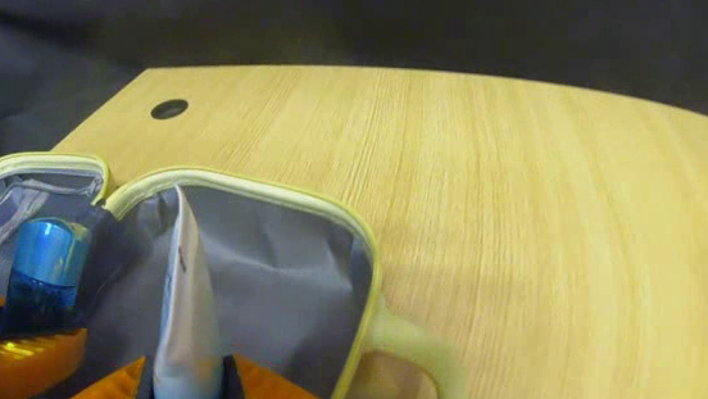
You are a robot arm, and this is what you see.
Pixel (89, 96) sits 22.0 inches from the camera.
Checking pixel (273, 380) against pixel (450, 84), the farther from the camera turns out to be pixel (450, 84).
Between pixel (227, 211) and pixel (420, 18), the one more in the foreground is pixel (227, 211).
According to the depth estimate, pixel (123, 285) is 10.4 inches from the camera.
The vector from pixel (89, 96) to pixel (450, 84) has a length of 22.1 inches.
